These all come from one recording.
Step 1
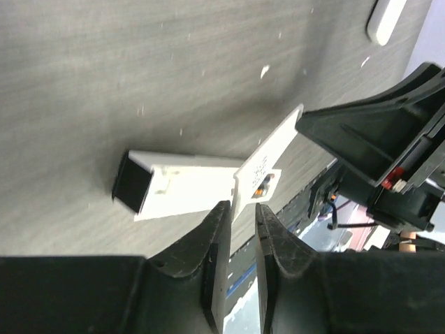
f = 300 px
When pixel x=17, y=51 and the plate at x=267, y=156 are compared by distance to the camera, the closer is pixel x=17, y=51.
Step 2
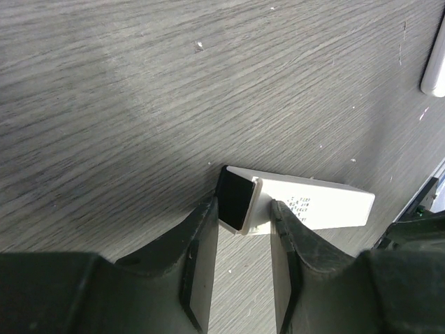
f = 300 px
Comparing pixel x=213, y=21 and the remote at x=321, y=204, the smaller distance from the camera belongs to pixel x=213, y=21.
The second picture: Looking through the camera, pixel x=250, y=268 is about 20.1 cm away.
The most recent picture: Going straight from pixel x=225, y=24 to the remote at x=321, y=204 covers 11.7 cm.
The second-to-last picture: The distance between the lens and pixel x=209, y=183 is 18.8 cm.
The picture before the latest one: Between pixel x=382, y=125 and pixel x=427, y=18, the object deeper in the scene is pixel x=427, y=18.
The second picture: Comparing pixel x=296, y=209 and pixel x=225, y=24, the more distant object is pixel x=296, y=209.
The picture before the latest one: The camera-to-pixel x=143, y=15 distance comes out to 13.4 cm.
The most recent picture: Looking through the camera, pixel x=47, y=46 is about 9.1 cm away.
